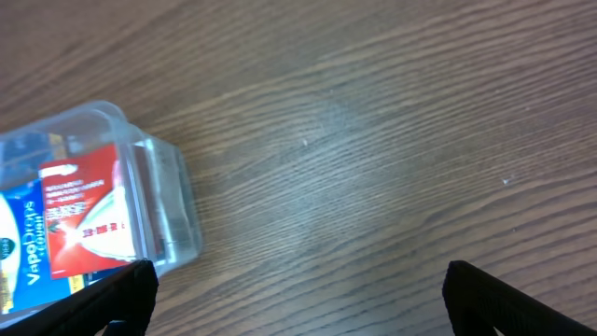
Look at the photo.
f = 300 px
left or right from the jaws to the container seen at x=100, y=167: Left
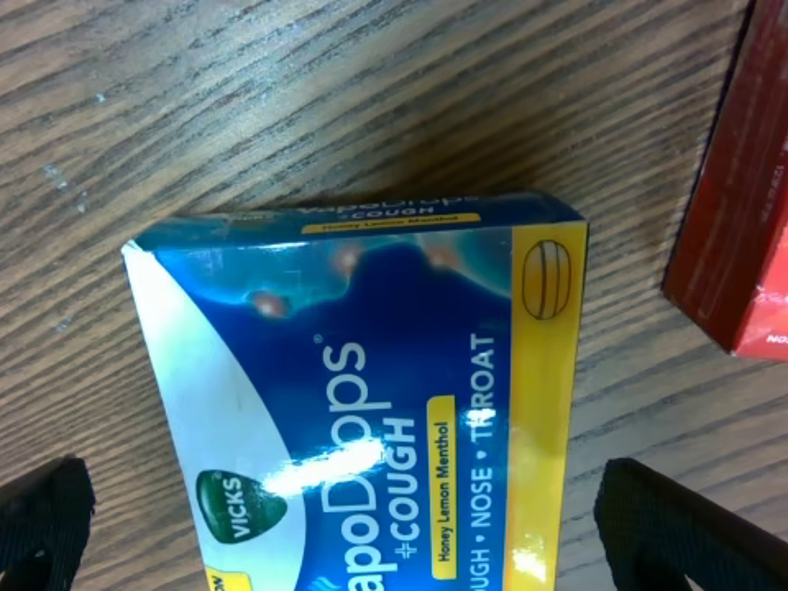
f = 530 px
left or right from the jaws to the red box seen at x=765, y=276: Right
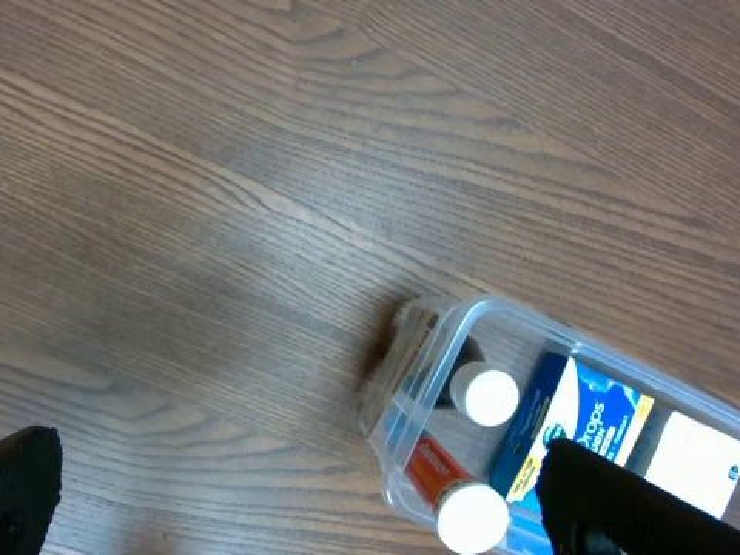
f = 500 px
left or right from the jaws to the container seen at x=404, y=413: Right
